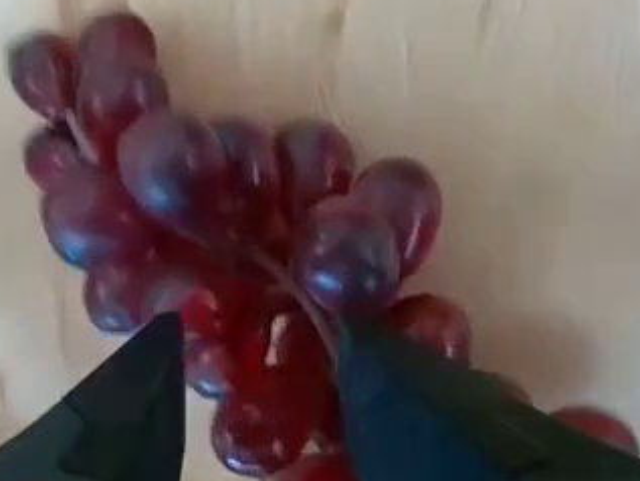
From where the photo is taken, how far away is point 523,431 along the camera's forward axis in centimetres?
6.8

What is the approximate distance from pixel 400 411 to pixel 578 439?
21mm

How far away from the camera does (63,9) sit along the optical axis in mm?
132

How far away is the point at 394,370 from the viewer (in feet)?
0.274

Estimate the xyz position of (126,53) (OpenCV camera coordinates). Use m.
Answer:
(-0.034, -0.033, 0.111)

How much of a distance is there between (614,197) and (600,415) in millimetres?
38

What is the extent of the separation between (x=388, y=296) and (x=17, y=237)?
0.319 ft

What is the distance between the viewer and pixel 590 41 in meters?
0.117

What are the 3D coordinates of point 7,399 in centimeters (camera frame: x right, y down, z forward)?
(-8.3, 4.2, 16.3)

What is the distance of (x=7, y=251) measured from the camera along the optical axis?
151 millimetres

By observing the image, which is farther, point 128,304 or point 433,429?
point 128,304

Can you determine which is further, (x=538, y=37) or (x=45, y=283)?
(x=45, y=283)

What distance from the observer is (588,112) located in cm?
12.0

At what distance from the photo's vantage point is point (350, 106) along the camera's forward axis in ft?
0.416

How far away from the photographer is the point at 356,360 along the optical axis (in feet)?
0.307

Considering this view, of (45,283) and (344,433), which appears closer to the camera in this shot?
(344,433)

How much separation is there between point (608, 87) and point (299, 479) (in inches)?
3.27

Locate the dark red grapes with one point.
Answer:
[241, 261]
